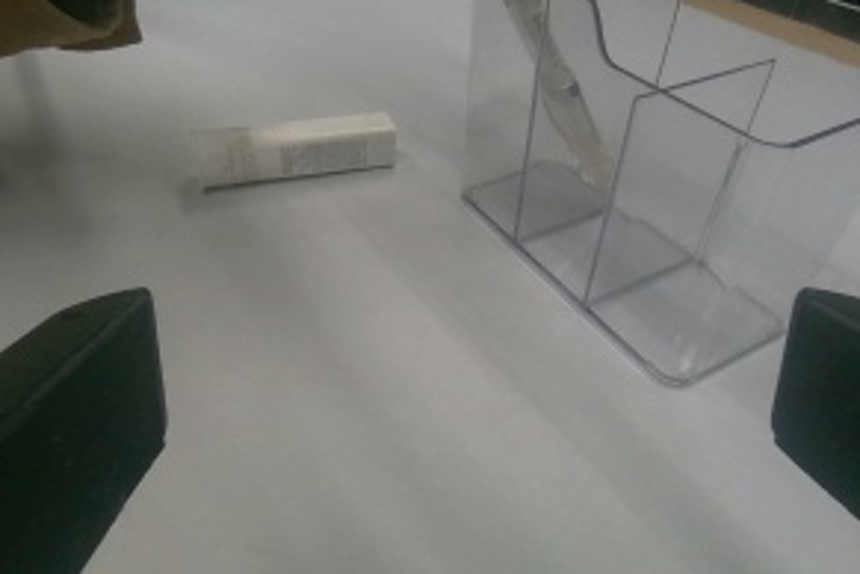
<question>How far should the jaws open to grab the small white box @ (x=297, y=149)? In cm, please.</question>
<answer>Approximately 2.3 cm.</answer>
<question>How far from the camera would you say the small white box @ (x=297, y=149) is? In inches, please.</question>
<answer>About 11.0 in.</answer>
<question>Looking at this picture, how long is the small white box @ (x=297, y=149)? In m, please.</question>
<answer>Somewhere around 0.087 m.</answer>
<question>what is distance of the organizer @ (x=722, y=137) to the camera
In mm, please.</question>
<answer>It's roughly 153 mm from the lens.</answer>
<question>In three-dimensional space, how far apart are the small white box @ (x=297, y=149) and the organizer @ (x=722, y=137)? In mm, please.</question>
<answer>Roughly 176 mm in a straight line.</answer>
